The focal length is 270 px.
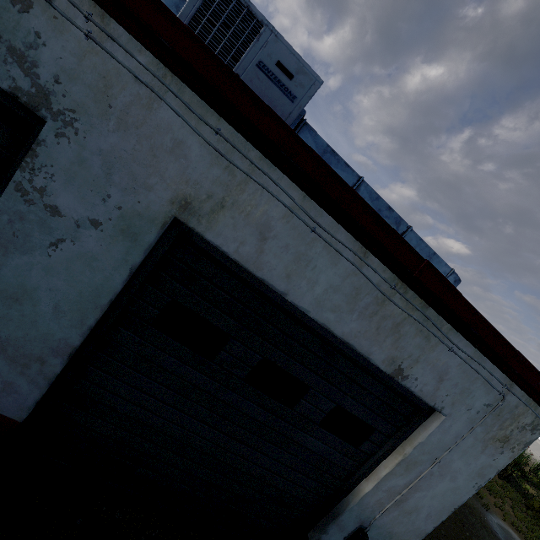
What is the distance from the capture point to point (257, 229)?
222cm

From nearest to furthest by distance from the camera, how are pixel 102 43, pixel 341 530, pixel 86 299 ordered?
pixel 102 43, pixel 86 299, pixel 341 530

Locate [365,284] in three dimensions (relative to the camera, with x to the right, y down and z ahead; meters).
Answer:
(0.88, 0.14, 2.49)

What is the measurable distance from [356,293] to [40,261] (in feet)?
8.59

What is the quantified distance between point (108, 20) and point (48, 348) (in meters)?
2.47

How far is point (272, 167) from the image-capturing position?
2.10 m

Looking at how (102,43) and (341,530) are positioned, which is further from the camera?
(341,530)

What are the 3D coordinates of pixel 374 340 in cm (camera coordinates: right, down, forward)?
(103, 70, 268)

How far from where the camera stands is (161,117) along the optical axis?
192cm

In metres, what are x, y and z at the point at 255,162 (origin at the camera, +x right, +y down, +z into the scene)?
(-0.11, -0.82, 2.06)

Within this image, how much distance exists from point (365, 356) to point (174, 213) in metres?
2.24

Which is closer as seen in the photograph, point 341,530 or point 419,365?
point 419,365

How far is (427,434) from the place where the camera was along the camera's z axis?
3143mm

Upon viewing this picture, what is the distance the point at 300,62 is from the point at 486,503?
22.8 meters

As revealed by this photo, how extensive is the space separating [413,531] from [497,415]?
2.00m

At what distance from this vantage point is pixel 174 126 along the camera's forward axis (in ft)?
6.36

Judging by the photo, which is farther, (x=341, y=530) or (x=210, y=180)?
(x=341, y=530)

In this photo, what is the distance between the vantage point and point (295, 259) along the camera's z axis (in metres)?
2.34

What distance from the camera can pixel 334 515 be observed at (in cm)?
340

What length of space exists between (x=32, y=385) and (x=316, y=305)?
2.60 meters

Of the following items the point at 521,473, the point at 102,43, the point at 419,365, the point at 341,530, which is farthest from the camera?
the point at 521,473

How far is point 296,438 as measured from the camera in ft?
10.3

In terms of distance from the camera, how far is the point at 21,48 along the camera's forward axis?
1.71m
